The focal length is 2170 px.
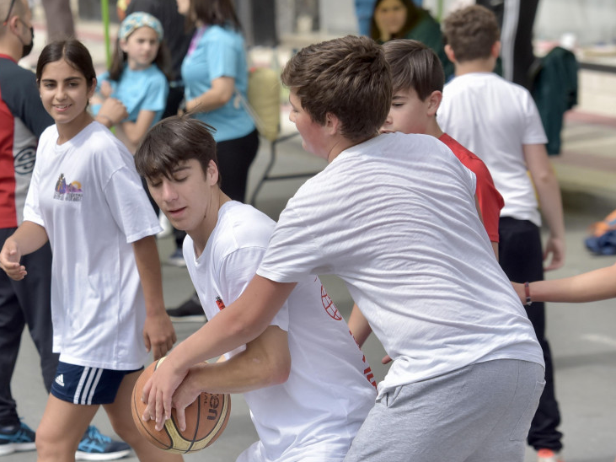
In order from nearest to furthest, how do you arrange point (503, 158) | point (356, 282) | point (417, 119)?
point (356, 282)
point (417, 119)
point (503, 158)

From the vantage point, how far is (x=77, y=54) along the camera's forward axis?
24.9 ft

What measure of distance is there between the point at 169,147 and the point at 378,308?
0.99 metres

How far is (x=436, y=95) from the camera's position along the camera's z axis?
665cm

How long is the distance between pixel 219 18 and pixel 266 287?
26.3ft

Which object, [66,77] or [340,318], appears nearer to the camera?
[340,318]

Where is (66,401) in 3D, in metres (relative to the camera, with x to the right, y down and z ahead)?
(-0.81, 0.57, 7.29)

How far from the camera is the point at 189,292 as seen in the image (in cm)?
1423

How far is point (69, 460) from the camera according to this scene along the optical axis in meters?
7.26

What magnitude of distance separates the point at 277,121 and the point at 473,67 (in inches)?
228

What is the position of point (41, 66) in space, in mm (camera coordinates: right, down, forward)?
(-931, -576, 7588)

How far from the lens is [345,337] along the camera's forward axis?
5335mm

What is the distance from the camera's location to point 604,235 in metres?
15.5

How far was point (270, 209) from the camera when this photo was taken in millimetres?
18100

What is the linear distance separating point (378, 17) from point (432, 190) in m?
10.3

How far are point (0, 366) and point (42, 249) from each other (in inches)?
28.7

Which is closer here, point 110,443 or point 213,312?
point 213,312

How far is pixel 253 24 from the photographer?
3462 cm

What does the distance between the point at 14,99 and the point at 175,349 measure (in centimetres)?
399

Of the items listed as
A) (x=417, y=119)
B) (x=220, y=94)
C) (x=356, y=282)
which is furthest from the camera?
(x=220, y=94)

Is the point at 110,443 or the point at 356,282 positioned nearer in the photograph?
the point at 356,282

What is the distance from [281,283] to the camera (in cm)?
489

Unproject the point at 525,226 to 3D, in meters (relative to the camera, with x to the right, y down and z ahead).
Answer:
(0.90, -0.02, 9.00)
